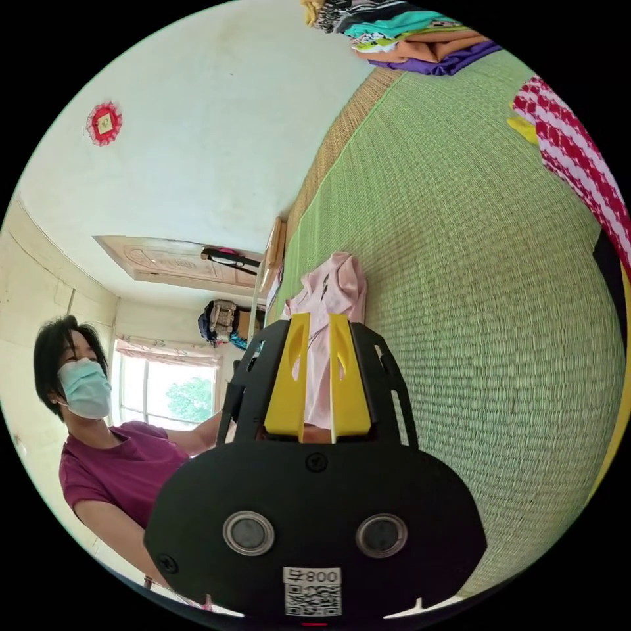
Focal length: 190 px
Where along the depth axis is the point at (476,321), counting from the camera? In this image, the depth of the point at (476,321) is roughly 11.6 centimetres.
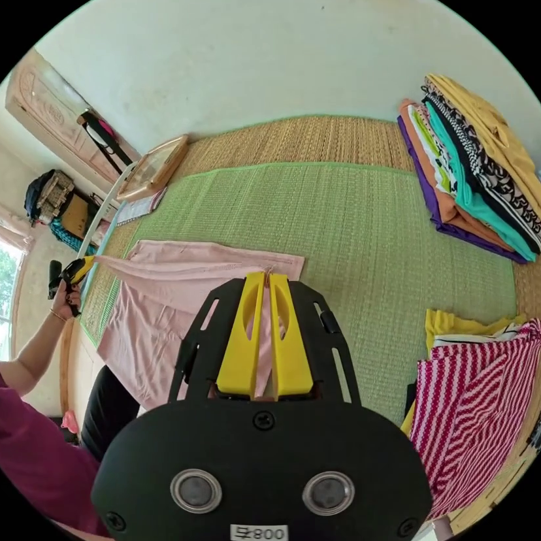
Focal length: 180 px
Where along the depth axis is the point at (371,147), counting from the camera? In this image, the depth of the point at (371,147) is roughly 44.3 centimetres.
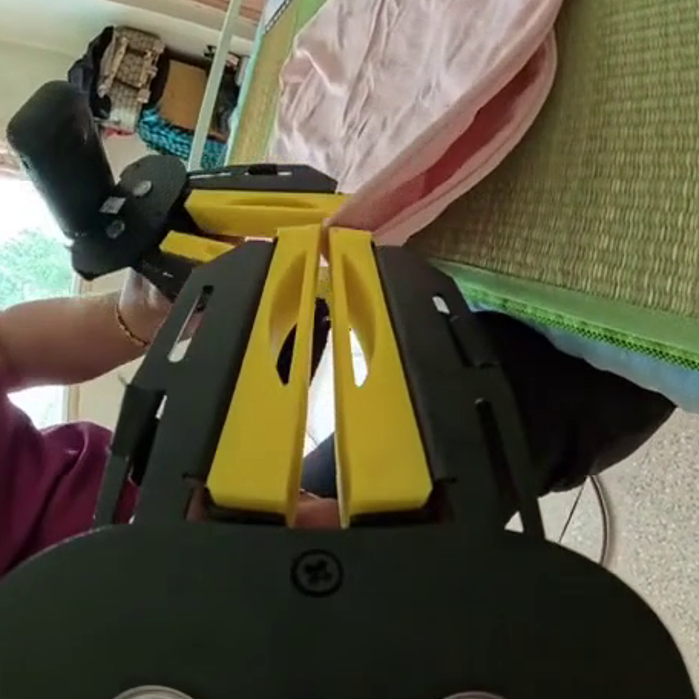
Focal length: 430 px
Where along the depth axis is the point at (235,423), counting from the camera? In this image, the depth of the point at (235,423) is roughly 7.4 centimetres.
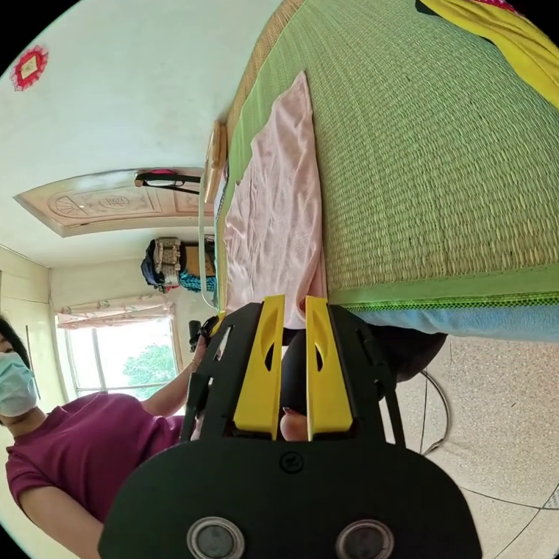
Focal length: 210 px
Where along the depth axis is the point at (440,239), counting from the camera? In this image, the depth of the point at (440,239) is roughly 12.5 centimetres.
